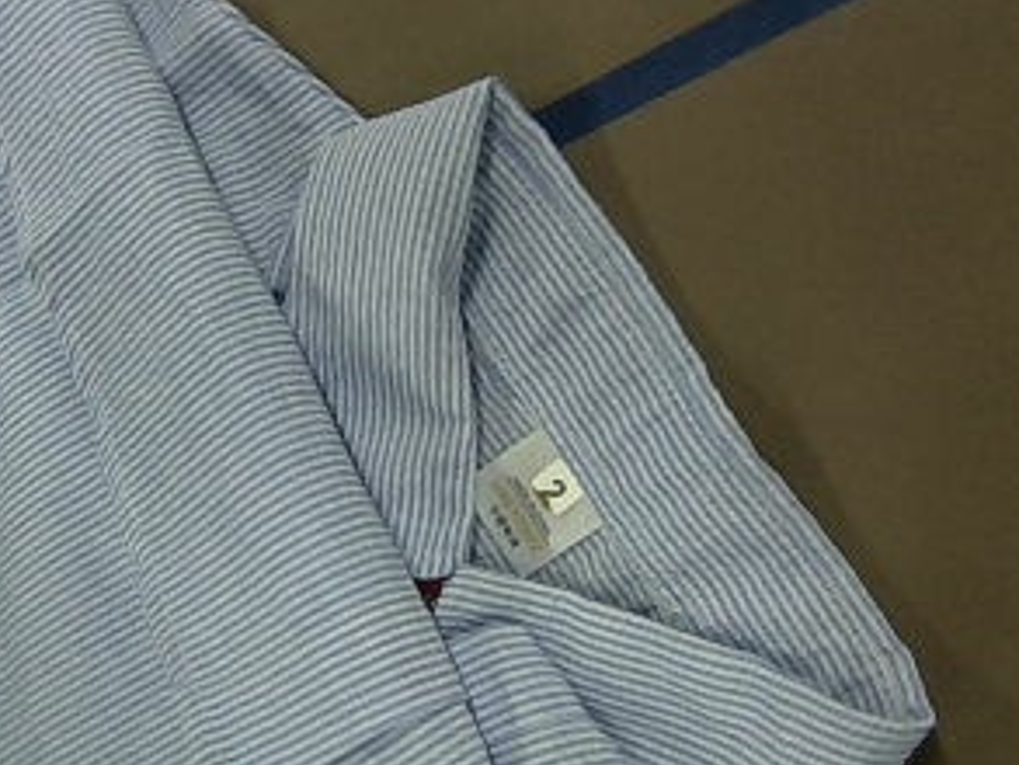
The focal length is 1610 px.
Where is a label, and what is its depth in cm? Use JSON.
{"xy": [533, 505], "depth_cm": 34.3}
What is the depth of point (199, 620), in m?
0.362
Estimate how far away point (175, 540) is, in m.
0.365
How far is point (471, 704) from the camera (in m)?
0.332
